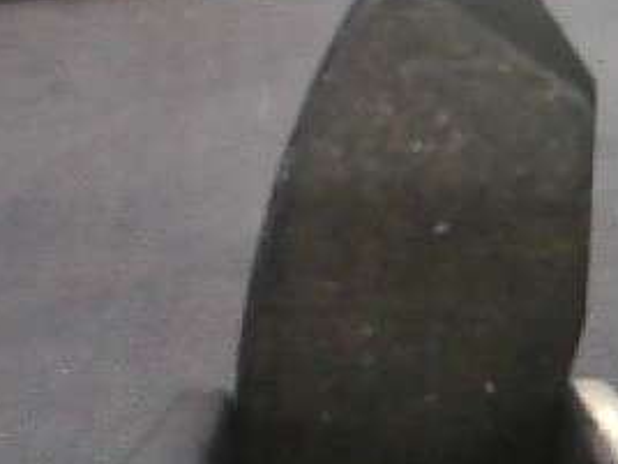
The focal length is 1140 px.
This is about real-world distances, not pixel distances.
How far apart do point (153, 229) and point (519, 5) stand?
55.6 cm

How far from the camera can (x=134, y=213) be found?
0.673 metres

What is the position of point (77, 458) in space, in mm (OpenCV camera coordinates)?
(-97, 95, 499)

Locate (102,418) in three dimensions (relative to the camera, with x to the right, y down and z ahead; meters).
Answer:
(-0.091, 0.082, 0.520)

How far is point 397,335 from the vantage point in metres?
0.113

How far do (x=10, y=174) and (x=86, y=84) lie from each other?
0.135 meters

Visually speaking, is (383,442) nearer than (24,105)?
Yes

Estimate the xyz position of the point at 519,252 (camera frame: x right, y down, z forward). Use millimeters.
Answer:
(21, 2, 111)

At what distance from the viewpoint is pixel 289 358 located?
0.115 metres

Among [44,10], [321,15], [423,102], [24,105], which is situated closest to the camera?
[423,102]

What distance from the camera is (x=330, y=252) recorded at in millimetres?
112

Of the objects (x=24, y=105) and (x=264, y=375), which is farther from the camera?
(x=24, y=105)

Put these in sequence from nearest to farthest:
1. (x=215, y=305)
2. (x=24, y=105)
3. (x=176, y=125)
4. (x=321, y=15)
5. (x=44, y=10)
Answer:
(x=215, y=305) → (x=176, y=125) → (x=24, y=105) → (x=321, y=15) → (x=44, y=10)

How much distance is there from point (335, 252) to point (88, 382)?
44.8 centimetres

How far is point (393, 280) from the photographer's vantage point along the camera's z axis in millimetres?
112

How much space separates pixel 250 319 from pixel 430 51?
3.2 centimetres

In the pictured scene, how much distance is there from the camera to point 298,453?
11.6 cm

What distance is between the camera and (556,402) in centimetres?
11.4

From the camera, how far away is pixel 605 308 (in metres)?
0.544

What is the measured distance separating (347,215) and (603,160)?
582 millimetres

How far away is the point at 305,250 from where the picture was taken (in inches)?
4.43

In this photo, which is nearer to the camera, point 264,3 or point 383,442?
point 383,442

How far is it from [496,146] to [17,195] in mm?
629
